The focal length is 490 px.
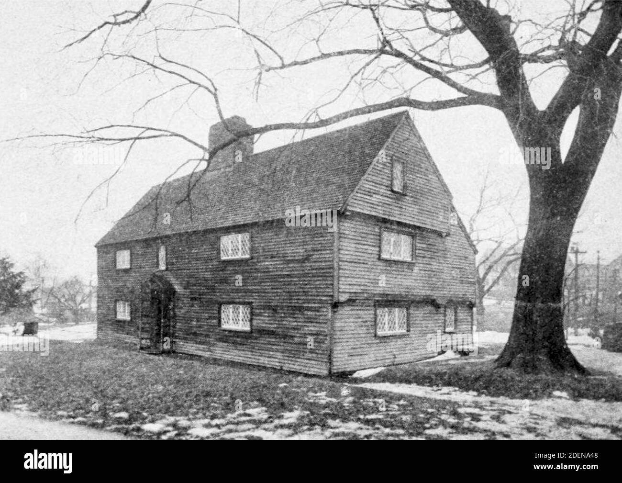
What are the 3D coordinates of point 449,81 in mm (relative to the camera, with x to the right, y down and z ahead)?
(3379, -3910, 11891)

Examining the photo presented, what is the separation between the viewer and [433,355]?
2116cm

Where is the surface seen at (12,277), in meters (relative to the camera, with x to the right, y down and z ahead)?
(-20.31, 2.47, 33.12)

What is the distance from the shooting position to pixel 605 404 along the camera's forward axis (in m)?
10.0

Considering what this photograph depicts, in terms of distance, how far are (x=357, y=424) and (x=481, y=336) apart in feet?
88.5

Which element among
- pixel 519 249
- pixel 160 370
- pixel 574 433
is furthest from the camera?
pixel 519 249

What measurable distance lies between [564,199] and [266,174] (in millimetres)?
13570

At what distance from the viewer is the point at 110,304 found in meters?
29.4

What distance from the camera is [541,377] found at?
11203 mm

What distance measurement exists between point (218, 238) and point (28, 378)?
9010 millimetres

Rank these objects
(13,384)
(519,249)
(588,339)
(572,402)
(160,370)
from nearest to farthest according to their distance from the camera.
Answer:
(572,402) < (13,384) < (160,370) < (588,339) < (519,249)

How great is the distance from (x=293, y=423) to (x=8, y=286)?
100ft

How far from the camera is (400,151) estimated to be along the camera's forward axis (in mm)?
19719

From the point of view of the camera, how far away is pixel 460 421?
8.96 metres

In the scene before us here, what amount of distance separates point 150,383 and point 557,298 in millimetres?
11412

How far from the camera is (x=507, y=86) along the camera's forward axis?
459 inches

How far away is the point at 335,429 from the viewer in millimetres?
8602

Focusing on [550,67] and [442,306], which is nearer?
[550,67]

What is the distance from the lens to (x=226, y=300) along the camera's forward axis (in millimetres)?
20812

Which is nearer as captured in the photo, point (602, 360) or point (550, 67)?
point (550, 67)

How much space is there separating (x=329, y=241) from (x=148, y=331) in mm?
12512

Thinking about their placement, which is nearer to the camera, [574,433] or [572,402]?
[574,433]

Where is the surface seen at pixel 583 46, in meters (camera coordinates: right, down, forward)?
(5.93, -4.24, 10.59)
